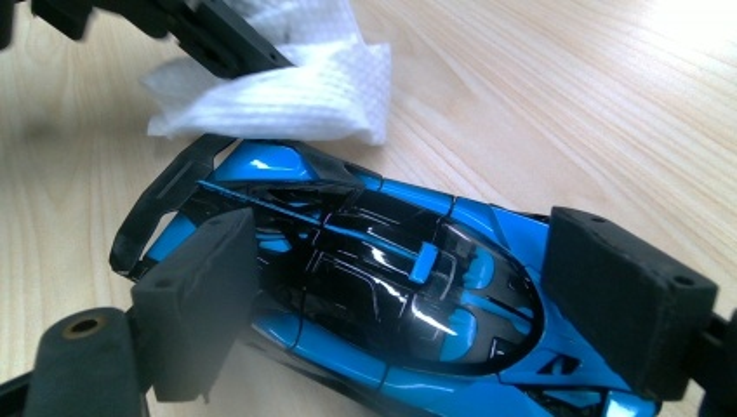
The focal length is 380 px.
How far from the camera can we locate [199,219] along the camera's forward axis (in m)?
0.117

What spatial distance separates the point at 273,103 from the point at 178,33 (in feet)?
0.136

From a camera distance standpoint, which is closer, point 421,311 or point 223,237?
point 223,237

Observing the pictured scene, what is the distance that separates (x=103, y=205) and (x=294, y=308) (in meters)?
0.118

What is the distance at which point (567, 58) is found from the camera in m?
0.193

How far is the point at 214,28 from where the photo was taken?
129mm

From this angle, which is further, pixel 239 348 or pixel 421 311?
pixel 239 348

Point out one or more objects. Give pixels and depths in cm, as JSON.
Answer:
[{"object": "wipe", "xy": [287, 86], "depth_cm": 13.1}]

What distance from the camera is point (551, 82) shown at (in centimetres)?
18.3

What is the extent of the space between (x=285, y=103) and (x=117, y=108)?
0.434ft

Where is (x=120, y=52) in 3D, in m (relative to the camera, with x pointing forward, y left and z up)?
(0.238, 0.157, 0.098)

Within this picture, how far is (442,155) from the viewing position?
0.528 ft

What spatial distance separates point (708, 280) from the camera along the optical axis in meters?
0.060

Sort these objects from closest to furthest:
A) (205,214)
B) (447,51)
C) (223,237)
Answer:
(223,237), (205,214), (447,51)

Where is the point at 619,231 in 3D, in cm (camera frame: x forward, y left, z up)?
(7.7, -5.1, -0.5)

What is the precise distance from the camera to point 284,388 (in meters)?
0.112

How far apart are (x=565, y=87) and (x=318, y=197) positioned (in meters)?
0.139

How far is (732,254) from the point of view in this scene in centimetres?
12.4
